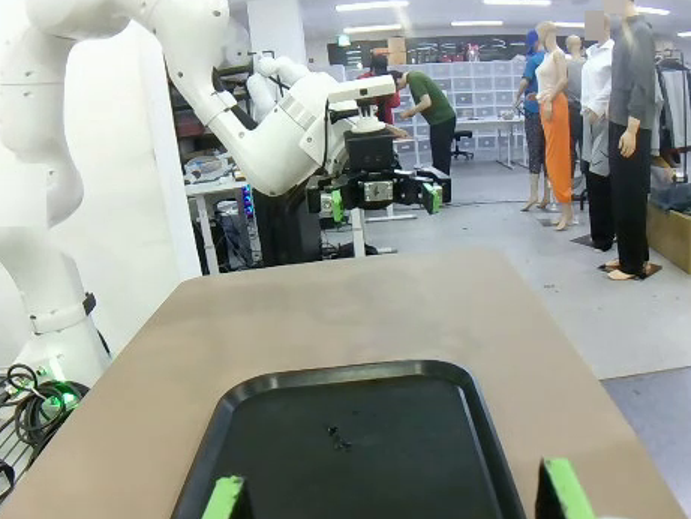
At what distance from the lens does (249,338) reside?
2.308ft

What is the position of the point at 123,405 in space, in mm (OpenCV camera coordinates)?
(-253, 162, 571)

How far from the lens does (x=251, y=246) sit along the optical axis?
12.485 ft

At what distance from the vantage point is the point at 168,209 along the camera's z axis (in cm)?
188.9

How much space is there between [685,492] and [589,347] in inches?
41.30

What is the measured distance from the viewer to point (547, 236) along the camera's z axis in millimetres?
4099

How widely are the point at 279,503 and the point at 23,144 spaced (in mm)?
654

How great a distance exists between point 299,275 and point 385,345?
327 mm

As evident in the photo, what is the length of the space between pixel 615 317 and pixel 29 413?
2.716m

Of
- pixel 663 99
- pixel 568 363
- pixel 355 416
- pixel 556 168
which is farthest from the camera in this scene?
pixel 556 168

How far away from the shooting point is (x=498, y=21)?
5705mm

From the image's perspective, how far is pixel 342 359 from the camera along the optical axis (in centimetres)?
61.0

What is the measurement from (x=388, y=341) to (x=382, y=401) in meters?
0.141

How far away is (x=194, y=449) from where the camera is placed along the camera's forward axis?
1.546 ft

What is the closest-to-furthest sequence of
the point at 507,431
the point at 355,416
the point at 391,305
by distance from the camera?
the point at 507,431 < the point at 355,416 < the point at 391,305

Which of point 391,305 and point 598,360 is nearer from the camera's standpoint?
point 391,305

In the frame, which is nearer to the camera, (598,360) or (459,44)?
(598,360)

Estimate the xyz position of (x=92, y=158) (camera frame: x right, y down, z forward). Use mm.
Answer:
(-896, -374, 1788)

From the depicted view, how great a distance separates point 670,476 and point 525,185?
14.481 feet

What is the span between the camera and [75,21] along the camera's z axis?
0.647 meters

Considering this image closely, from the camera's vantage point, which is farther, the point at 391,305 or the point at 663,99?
the point at 663,99

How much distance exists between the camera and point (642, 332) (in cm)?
245.3

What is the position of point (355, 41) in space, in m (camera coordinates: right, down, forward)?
(0.117, -2.441, 5.796)
